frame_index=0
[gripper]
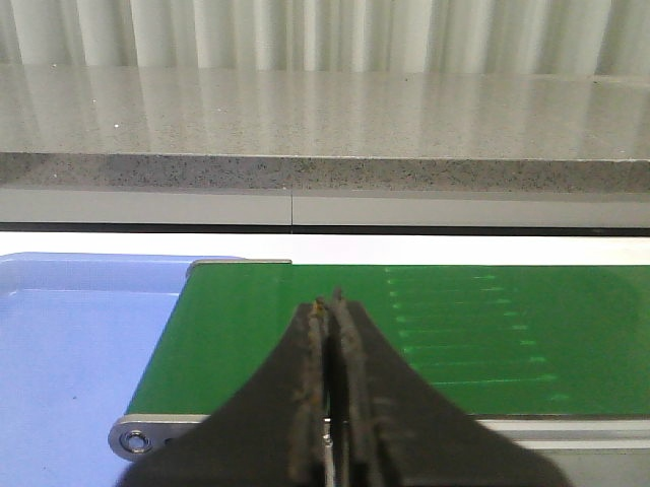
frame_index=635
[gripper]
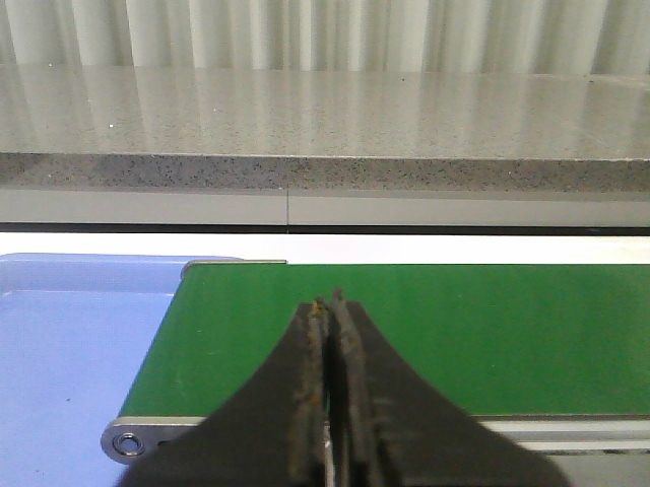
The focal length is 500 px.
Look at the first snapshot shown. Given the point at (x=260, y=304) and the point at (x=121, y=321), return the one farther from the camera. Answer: The point at (x=121, y=321).
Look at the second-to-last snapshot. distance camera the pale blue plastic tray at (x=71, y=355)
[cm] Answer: 38.7 cm.
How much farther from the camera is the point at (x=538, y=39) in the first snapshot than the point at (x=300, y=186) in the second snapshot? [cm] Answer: 50.8 cm.
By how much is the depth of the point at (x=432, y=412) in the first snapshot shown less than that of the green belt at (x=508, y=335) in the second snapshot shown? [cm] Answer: 23.9 cm.
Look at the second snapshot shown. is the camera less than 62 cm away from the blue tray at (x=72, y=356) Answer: Yes.
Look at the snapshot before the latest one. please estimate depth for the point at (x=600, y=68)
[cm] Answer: 110.9 cm.
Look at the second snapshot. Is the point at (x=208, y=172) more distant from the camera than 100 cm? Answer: No.
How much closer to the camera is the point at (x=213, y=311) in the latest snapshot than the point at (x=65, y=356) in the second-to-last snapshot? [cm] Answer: 5.5 cm.
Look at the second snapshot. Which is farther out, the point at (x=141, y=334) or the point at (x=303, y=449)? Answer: The point at (x=141, y=334).
